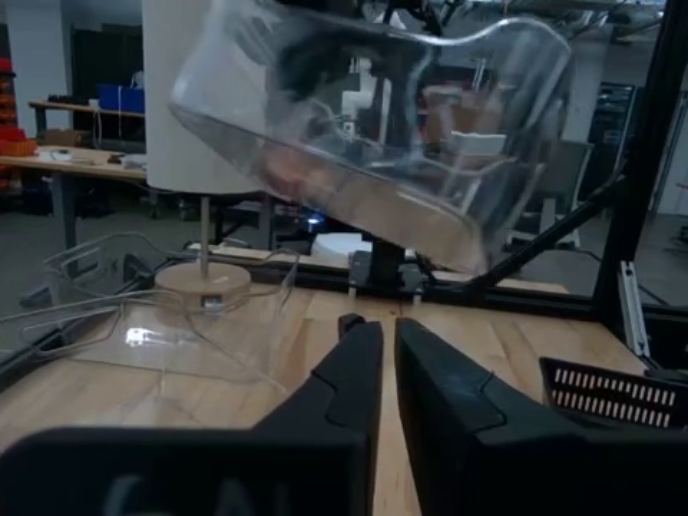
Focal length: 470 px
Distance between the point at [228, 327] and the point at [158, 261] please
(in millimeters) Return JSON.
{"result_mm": 246}

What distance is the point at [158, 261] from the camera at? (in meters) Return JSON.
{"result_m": 0.78}

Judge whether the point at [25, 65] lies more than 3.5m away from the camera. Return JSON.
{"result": true}

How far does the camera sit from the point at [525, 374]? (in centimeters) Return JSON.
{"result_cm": 57}

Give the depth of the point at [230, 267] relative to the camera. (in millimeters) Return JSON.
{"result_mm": 755}

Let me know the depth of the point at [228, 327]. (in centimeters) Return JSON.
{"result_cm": 61}

